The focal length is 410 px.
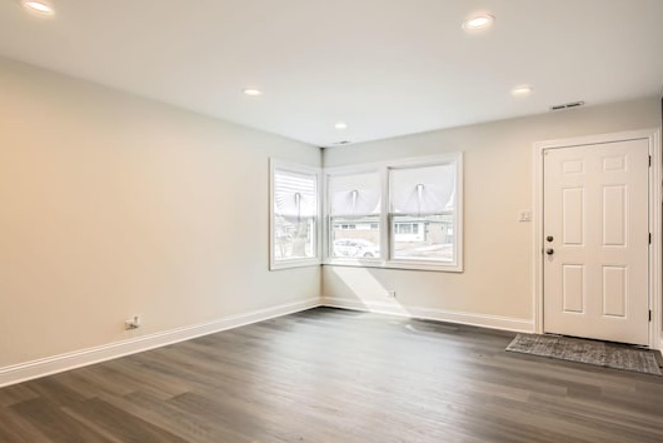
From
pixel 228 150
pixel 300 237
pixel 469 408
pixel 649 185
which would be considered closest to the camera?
pixel 469 408

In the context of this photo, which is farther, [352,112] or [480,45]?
[352,112]

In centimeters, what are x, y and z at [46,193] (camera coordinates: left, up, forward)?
(232, 23, 342)

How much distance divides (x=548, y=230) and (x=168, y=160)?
164 inches

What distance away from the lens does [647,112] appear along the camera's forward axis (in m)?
3.95

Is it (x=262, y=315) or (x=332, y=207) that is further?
(x=332, y=207)

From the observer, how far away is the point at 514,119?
4669 mm

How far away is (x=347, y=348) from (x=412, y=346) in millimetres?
659

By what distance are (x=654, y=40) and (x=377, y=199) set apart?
11.8 ft

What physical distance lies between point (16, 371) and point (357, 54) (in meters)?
3.55

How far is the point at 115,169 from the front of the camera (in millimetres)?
3869

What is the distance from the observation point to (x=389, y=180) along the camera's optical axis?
573cm

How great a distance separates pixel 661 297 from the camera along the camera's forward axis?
381cm

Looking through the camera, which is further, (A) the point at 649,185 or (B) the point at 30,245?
(A) the point at 649,185

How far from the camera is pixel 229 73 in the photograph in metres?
3.44

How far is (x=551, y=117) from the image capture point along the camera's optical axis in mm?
4450

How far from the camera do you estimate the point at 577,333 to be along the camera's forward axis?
4274 mm

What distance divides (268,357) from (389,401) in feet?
4.55

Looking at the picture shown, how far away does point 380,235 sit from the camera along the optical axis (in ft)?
18.9

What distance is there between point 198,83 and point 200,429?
2784mm

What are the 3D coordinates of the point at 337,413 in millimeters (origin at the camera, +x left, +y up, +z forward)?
(-38, -1227, 2583)

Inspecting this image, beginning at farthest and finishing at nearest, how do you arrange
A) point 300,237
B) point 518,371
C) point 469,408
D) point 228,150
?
point 300,237 > point 228,150 > point 518,371 > point 469,408

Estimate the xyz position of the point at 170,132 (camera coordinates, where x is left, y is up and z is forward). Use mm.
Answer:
(1667, 928, 4330)
